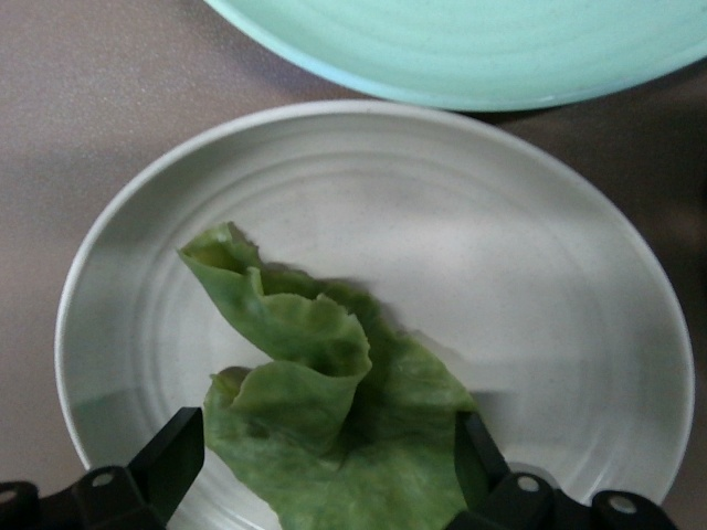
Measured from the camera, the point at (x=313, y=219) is 13.5cm away.
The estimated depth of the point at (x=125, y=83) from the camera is 13.2cm.
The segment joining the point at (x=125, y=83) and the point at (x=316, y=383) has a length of 11.0cm.
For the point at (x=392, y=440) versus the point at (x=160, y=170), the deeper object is the point at (x=392, y=440).
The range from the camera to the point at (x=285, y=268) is 14.2cm.
